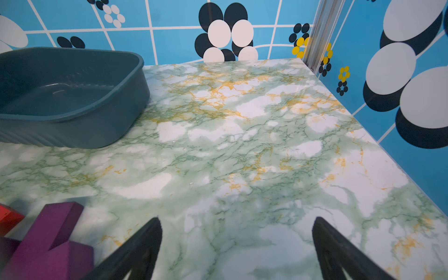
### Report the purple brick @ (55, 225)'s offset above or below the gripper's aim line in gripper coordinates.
down: 4.5cm

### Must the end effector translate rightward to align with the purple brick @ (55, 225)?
no

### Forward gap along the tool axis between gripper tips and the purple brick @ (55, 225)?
3.2cm

